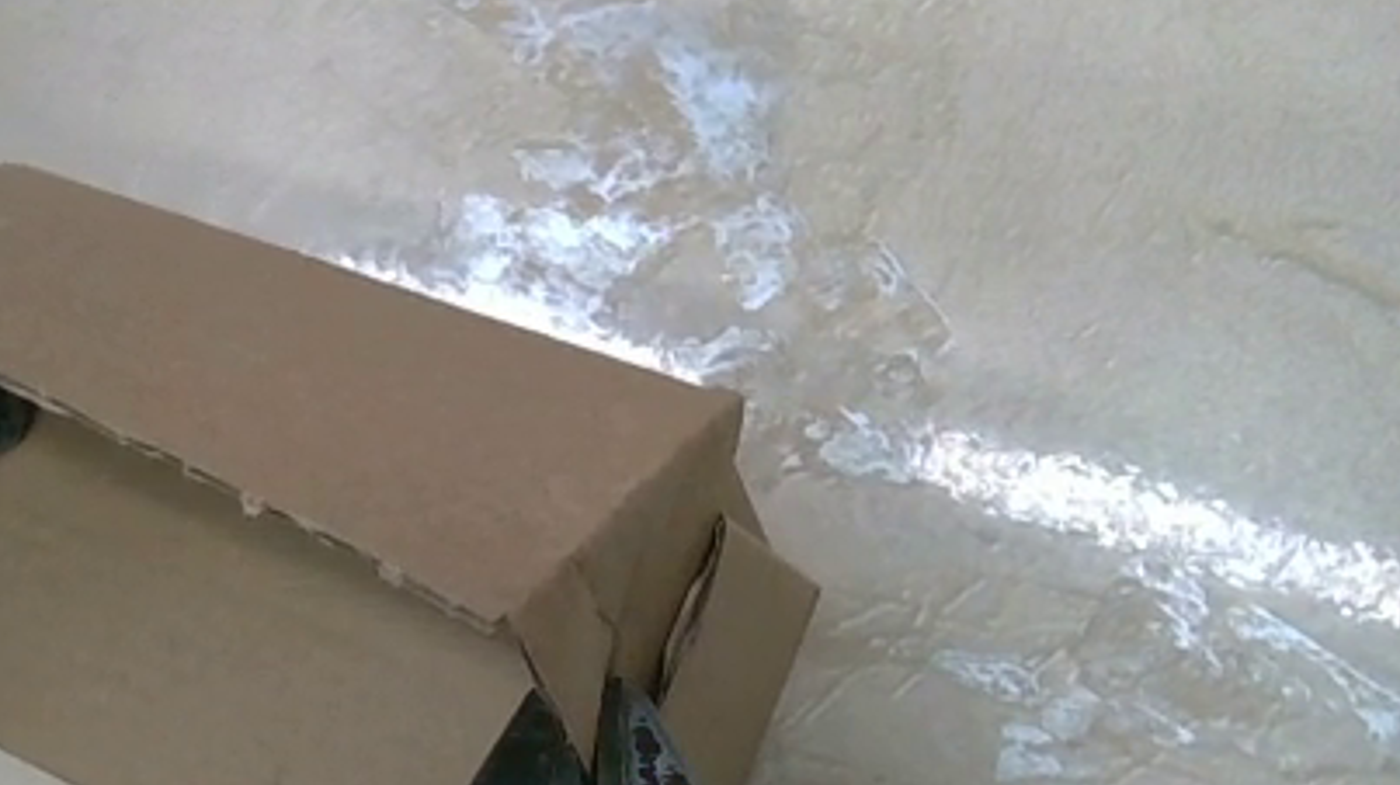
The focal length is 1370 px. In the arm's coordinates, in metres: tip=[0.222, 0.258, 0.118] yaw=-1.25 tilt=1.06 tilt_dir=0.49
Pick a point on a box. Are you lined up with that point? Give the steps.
Box: pixel (310, 515)
Spot straight below the gripper: (763, 741)
Gap right in the image: about -0.010 m
Gap up in the image: about 0.015 m
Image right, in the arm's axes = (cos(yaw), sin(yaw)) = (cos(-1.25), sin(-1.25)) = (0.315, -0.949)
Image up, in the arm's axes = (-sin(yaw), cos(yaw)) = (0.949, 0.315)
Move = gap right * image right + gap up * image up = -0.010 * (0.315, -0.949) + 0.015 * (0.949, 0.315) = (0.011, 0.014) m
Goal = tip + move = (0.222, 0.258) + (0.011, 0.014) = (0.233, 0.272) m
Length of the move = sqrt(0.011^2 + 0.014^2) = 0.018 m
Lined up (within 0.02 m)? 0.018 < 0.02, so yes
